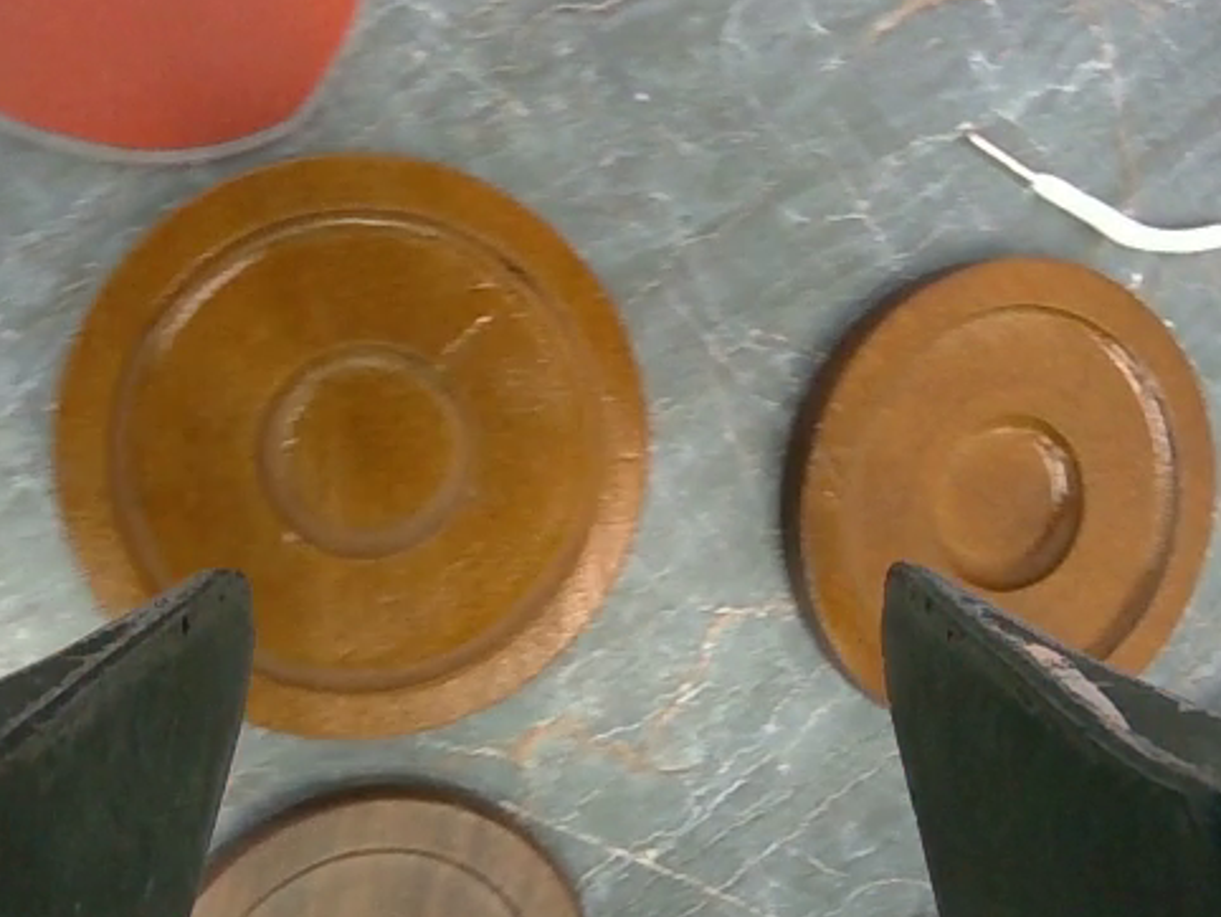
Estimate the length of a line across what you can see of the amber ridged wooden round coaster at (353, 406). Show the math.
True span ≈ 10.8 cm
Edge pixels: (124, 259), (587, 616)
Apparent span = √((587 − 124)² + (616 − 259)²) = 585 px
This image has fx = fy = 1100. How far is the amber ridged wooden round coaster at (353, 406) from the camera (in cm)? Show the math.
Depth = focal length × true span ÷ apparent span = 1100 × 10.8 ÷ 585 = 20.3 cm
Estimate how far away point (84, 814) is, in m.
0.098
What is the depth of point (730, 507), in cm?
23.6
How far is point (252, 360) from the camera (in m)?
0.199
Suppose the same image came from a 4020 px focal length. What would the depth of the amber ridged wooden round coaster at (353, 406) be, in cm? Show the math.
Depth = focal length × true span ÷ apparent span = 4020 × 10.8 ÷ 585 = 74.2 cm
